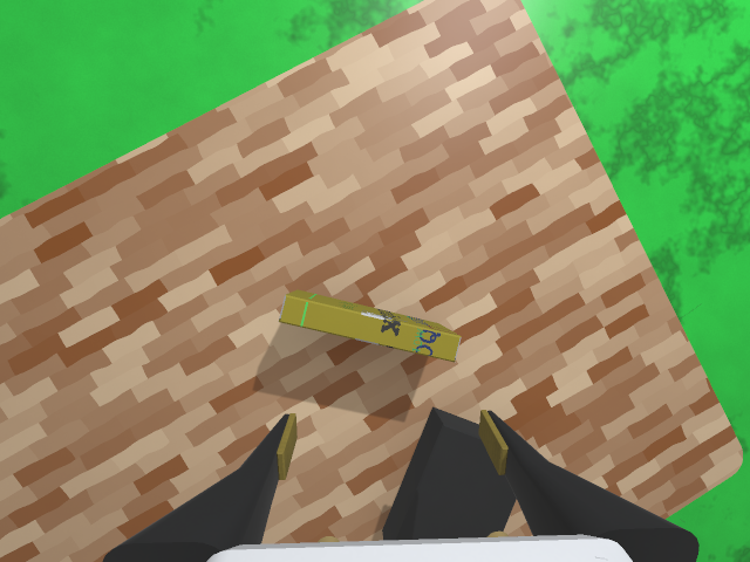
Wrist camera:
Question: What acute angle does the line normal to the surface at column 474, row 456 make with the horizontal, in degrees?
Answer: Around 90°

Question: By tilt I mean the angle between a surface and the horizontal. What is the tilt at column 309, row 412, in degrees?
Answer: Around 0°

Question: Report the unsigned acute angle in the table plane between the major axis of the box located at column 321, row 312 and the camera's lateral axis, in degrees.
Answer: Around 14°

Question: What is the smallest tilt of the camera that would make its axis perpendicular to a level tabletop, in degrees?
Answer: Around 5°

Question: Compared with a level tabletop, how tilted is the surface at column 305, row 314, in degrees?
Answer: Around 0°

